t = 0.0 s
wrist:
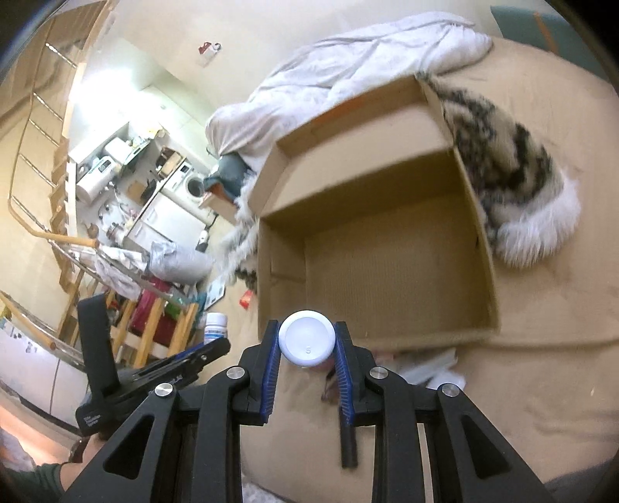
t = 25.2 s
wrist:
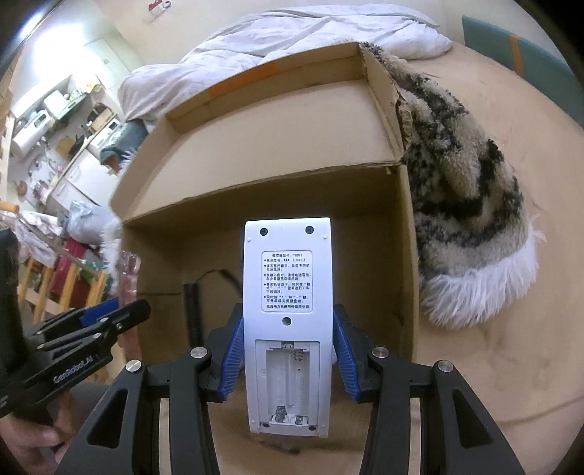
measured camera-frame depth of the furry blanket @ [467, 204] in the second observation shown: 17.1 centimeters
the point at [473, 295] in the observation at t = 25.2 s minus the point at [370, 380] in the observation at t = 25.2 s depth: 7.5 centimeters
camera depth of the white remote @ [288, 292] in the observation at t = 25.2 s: 10.4 centimeters
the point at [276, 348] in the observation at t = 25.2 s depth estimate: 10.2 centimeters
